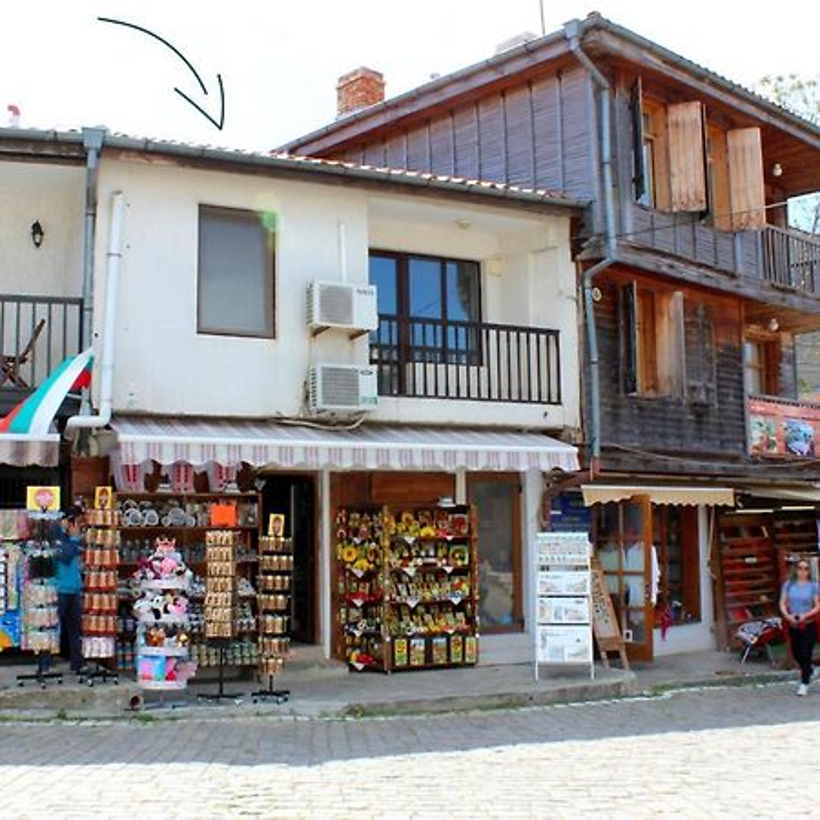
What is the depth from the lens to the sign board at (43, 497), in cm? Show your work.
Opposite edges: (26, 499), (60, 499)
Actual size across the line of sight: about 34.0 cm
Size in the image = 60 - 26 = 34 px
Focal length: about 1080 px
Distance = focal length * actual size / size in the image = 1080 * 34.0 / 34 = 1080.0 cm
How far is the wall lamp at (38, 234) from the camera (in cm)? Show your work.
Opposite edges: (34, 221), (40, 247)
Actual size across the line of sight: about 31.0 cm
Size in the image = sqrt((40 - 34)^2 + (247 - 221)^2) = 27 px
Distance = focal length * actual size / size in the image = 1080 * 31.0 / 27 = 1240.0 cm
